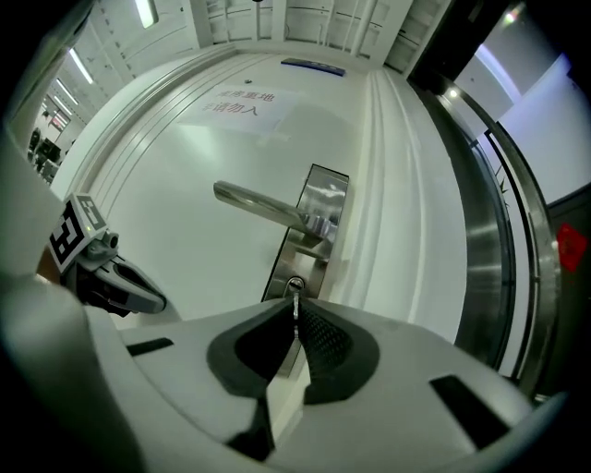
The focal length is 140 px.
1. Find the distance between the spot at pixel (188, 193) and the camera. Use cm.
20.3 centimeters
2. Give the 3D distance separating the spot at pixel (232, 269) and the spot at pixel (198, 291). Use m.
0.064 meters
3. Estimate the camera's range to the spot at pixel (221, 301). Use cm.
16.8 centimeters
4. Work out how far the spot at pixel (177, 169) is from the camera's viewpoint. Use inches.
8.2 inches
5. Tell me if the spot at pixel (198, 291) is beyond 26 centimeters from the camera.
no
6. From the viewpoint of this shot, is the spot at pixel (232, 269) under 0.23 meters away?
yes
